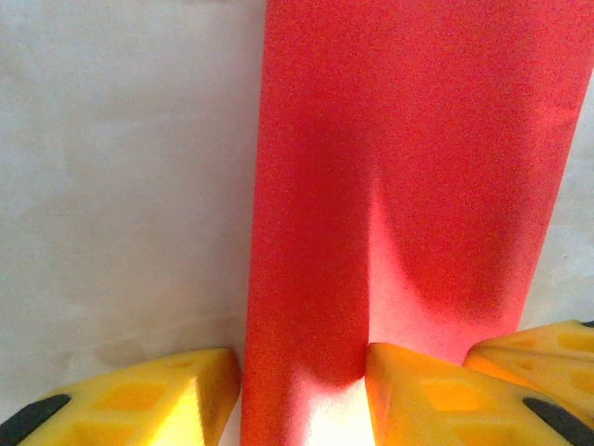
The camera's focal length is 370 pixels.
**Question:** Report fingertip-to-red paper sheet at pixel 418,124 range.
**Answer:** around 64 mm

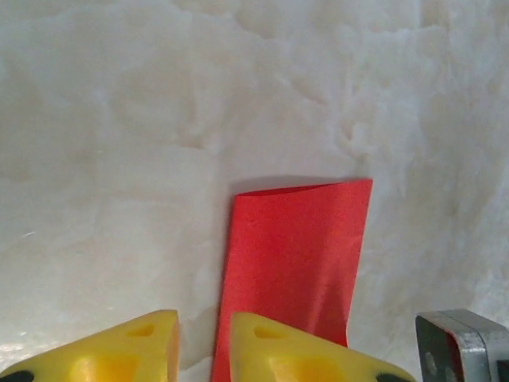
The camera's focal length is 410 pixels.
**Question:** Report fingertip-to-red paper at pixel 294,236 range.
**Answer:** around 93 mm

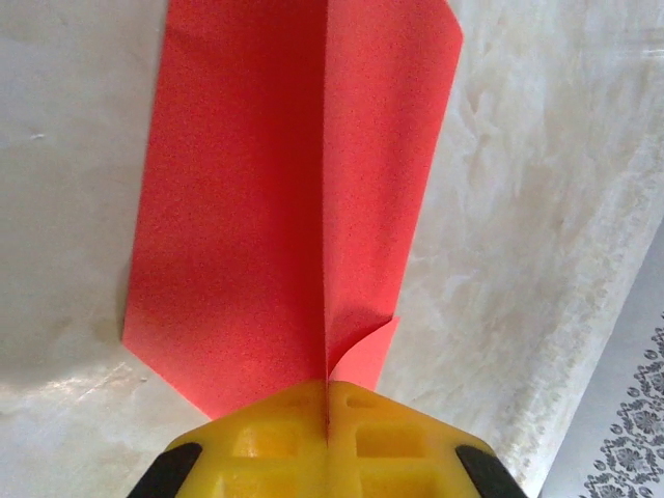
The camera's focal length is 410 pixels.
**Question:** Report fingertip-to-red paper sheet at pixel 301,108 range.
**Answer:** around 72 mm

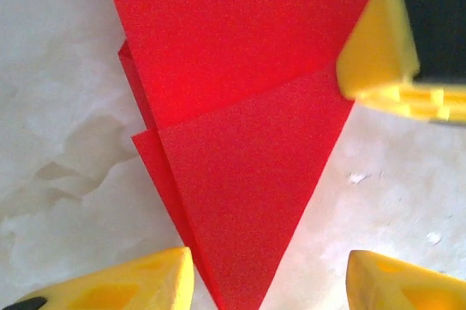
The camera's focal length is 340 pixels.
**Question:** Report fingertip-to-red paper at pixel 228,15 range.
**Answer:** around 100 mm

